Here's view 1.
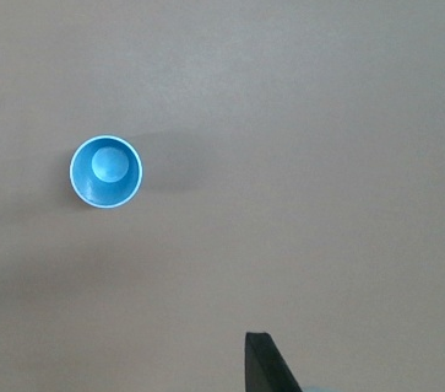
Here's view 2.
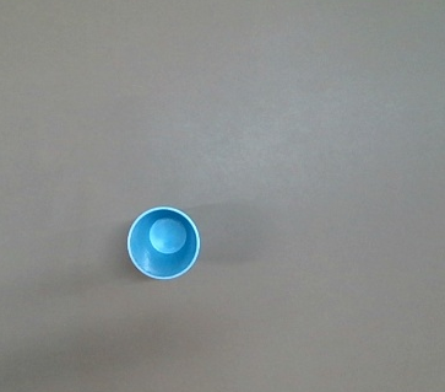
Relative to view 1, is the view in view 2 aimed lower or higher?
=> Higher
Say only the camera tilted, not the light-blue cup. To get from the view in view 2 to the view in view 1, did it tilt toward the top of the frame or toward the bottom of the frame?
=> Toward the bottom of the frame
